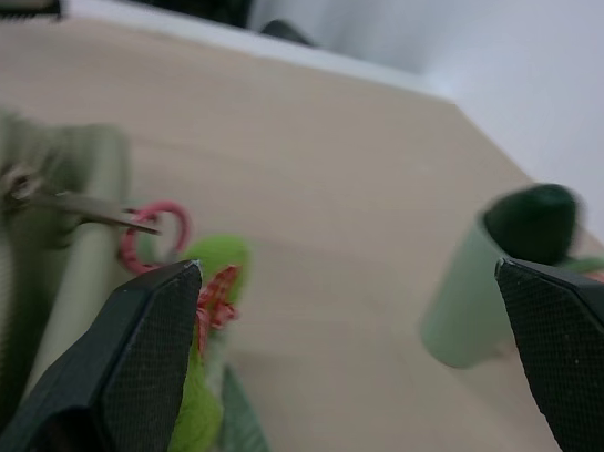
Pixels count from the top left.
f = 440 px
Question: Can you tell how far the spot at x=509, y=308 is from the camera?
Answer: 0.100 metres

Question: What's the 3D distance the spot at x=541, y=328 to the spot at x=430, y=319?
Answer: 0.226 metres

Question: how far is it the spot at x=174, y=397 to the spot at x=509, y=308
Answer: 0.075 metres

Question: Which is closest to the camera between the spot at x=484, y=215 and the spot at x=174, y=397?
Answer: The spot at x=174, y=397

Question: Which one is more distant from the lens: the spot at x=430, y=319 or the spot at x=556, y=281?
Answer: The spot at x=430, y=319

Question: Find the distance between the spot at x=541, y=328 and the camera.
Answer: 0.084 metres

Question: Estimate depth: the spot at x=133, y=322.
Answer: 0.069 metres

